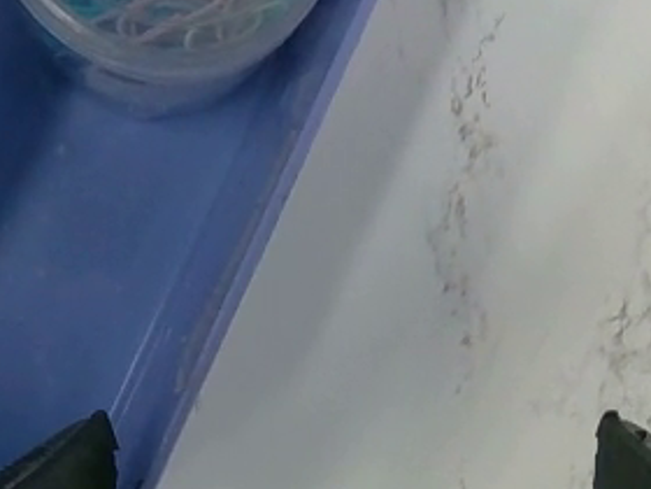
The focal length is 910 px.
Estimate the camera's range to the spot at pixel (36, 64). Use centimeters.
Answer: roughly 20.4 cm
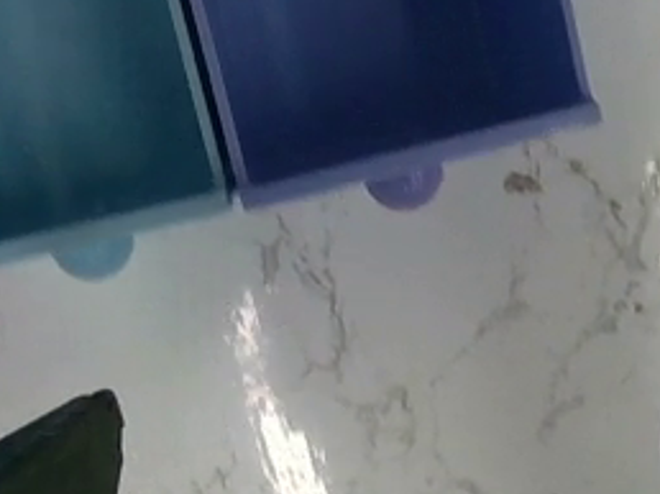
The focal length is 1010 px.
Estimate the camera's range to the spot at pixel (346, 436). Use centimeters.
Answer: roughly 28.6 cm
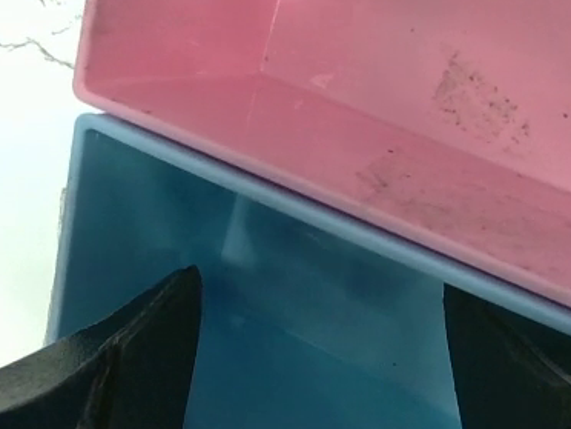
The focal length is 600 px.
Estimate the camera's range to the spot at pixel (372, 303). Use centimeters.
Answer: roughly 17.7 cm
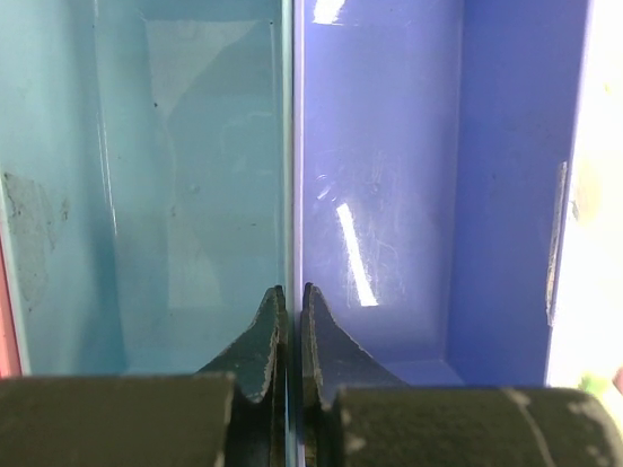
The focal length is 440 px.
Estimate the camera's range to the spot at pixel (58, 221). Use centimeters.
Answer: roughly 15.2 cm
